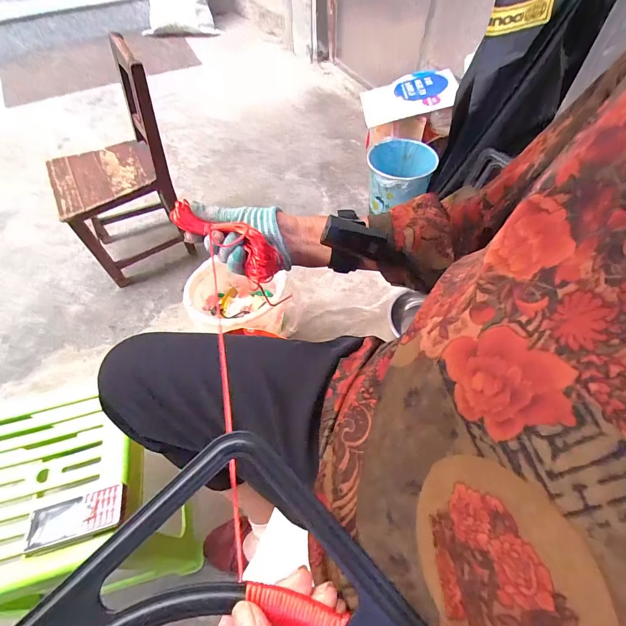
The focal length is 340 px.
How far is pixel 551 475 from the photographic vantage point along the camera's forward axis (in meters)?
0.135

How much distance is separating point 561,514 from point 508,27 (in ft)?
3.168

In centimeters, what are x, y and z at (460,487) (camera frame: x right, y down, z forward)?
(7.3, 8.6, 16.7)

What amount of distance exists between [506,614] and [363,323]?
2.770ft

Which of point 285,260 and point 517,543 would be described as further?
point 285,260

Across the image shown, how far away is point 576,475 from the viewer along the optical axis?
0.129 metres

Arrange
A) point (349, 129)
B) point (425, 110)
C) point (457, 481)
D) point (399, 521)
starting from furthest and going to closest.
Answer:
1. point (349, 129)
2. point (425, 110)
3. point (399, 521)
4. point (457, 481)

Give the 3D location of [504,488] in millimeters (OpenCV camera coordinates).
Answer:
(84, 77, 149)

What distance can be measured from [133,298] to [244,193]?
2.013 feet

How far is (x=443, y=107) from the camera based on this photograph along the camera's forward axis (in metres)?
1.018

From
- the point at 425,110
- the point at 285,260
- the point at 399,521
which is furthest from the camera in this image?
the point at 425,110

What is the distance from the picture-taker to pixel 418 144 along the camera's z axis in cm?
105.3

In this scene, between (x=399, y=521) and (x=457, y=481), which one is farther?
(x=399, y=521)

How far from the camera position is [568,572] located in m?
0.128

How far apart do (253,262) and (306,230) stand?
0.249ft

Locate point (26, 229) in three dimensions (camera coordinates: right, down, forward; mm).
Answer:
(-1063, -309, 1254)

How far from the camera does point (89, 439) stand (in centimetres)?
54.3

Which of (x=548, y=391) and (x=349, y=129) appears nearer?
(x=548, y=391)

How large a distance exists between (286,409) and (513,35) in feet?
3.032

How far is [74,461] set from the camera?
1.726ft

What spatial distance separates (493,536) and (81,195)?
1.093 meters

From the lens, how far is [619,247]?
14.2cm

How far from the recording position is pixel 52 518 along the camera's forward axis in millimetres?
463
